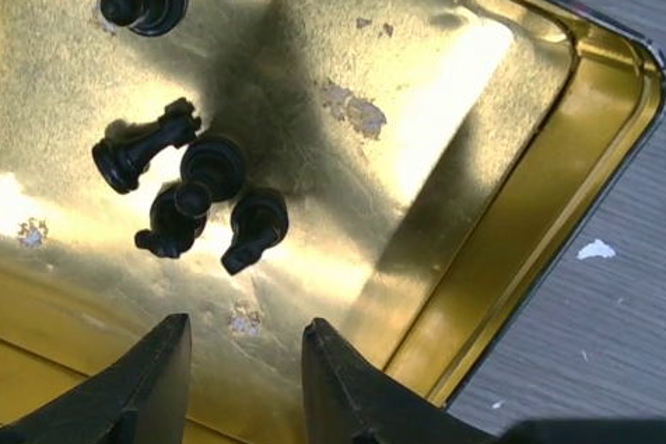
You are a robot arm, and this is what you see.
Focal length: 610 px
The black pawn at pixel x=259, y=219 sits 4.3 cm from the gripper's fingertips.
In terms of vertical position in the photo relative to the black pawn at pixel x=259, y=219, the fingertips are further down.
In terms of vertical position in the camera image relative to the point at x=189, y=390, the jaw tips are further up.
